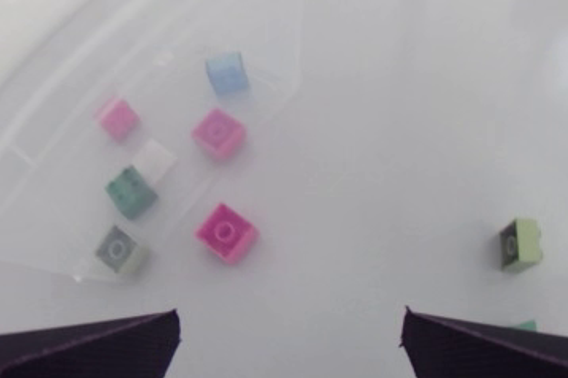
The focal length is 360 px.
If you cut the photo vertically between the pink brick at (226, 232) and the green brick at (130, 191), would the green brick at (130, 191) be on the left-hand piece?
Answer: yes
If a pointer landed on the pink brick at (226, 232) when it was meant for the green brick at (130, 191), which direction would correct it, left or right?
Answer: left
